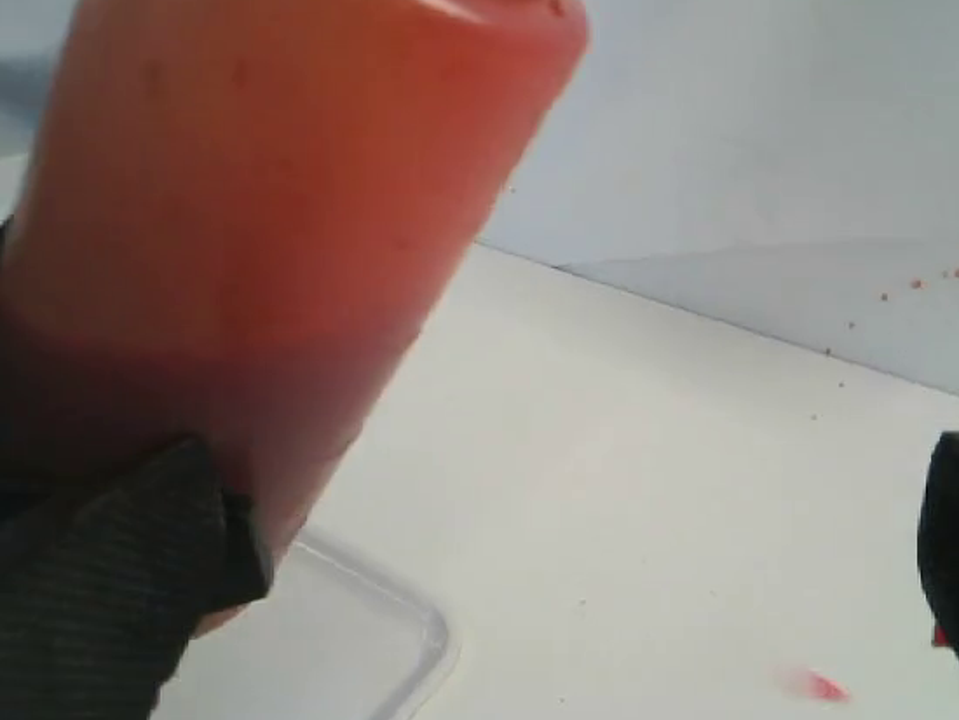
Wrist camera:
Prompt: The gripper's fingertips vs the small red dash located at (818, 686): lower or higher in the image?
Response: Higher.

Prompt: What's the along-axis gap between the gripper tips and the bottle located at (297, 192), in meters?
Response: 0.009

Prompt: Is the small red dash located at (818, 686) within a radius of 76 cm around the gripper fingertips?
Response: Yes.

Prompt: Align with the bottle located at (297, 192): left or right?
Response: left

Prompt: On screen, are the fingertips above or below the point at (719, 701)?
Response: Above.

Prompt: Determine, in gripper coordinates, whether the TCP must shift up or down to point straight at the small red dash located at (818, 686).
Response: down

